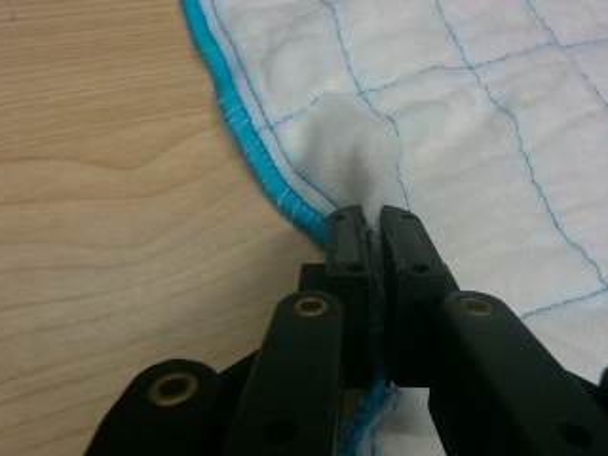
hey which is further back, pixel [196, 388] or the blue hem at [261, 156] The blue hem at [261, 156]
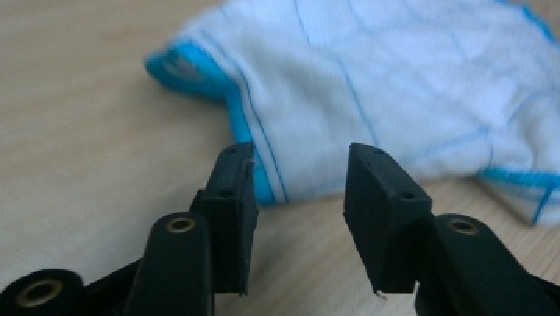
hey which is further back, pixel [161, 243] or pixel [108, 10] Pixel [108, 10]
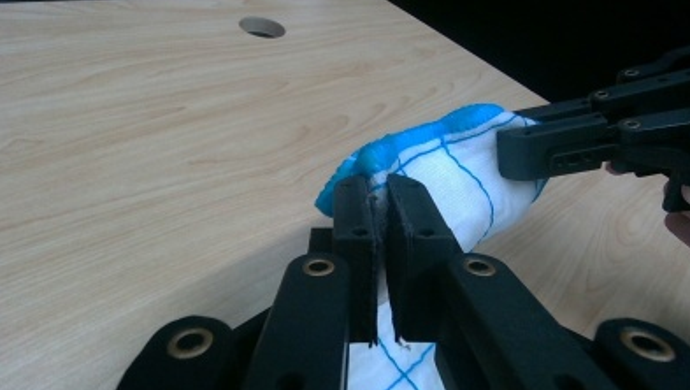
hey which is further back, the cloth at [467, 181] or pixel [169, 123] Pixel [169, 123]
